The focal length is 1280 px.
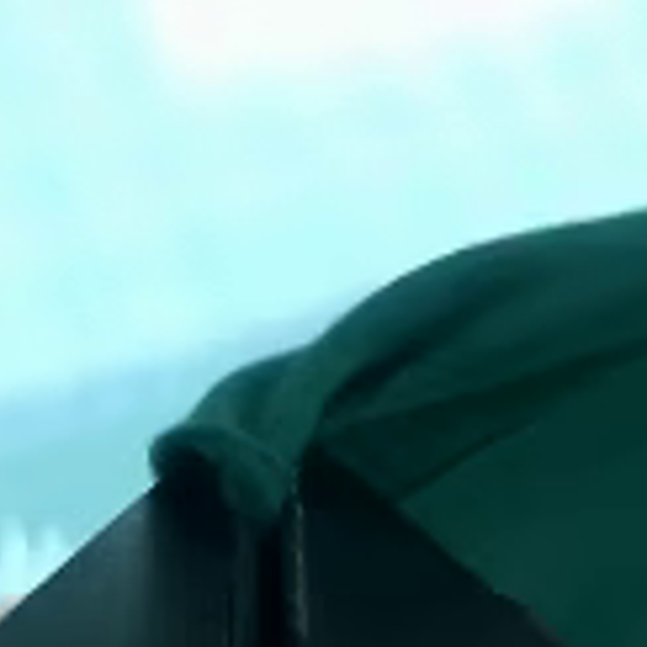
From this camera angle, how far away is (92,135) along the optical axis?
0.76 m

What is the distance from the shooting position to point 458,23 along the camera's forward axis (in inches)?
33.88

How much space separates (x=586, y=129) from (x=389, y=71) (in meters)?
0.14

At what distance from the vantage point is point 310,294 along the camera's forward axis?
0.74 metres

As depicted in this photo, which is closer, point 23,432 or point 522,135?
point 23,432

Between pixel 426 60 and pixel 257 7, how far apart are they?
11.7 cm

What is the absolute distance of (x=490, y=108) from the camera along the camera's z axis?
833 millimetres

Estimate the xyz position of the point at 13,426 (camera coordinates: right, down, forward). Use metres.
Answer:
(-0.163, 0.055, 0.670)

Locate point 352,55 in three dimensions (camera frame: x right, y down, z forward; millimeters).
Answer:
(19, -176, 830)

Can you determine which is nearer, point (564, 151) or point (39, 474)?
point (39, 474)

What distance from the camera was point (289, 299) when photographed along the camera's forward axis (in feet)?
2.42

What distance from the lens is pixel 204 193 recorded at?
759mm

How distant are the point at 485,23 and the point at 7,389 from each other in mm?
412

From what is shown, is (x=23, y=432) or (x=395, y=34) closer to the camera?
(x=23, y=432)

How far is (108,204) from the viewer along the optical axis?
2.436ft

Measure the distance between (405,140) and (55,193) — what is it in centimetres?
22.3

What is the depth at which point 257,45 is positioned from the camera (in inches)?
32.21

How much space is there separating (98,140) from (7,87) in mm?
66

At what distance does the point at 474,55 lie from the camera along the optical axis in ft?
2.79

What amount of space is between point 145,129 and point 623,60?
335 mm

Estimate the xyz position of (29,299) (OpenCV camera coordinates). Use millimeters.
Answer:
(-164, -13, 704)
